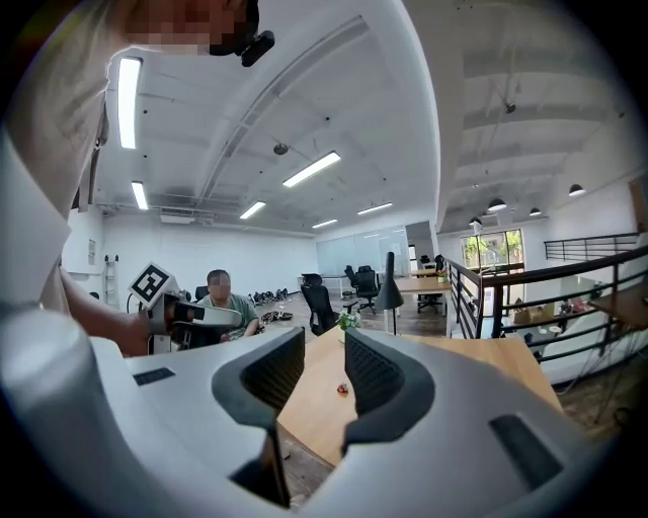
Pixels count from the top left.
What's the distance to the spot at pixel (225,144) from the camera position? In m, please. Format: JSON
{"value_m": 1.94}
How far is the spot at pixel (354,167) from where the picture was taken? In m, please. Format: JSON
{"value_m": 3.51}
Tell me how far into the scene the strawberry at (343,387) sits, measured from the camera. In m, please. Format: JSON
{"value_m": 0.47}
how far away is the spot at pixel (451,175) from the strawberry at (343,387)
In m, please. Format: JSON
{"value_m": 2.25}
Figure out the depth difference between the spot at pixel (451,175) and the closer spot at pixel (451,342)
In m, please. Format: JSON
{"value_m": 0.79}
How far off is the spot at pixel (369,339) from whoever took this picture? In m, please. Format: JSON
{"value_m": 0.08}
In terms of distance to the camera, which is greater: the spot at pixel (310,120) or the spot at pixel (374,289)? Format: JSON
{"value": "spot at pixel (374,289)"}
